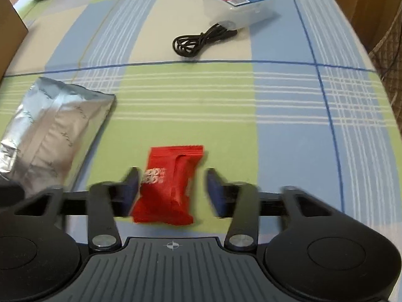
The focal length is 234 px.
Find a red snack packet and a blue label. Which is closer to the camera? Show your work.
Red snack packet: at (170, 182), depth ~ 13.2 cm
Blue label: at (238, 1), depth ~ 23.4 cm
Comparison: 13.2 < 23.4
Closer: red snack packet
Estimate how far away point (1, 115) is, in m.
0.280
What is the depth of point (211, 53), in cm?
25.6
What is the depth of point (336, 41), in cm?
23.0
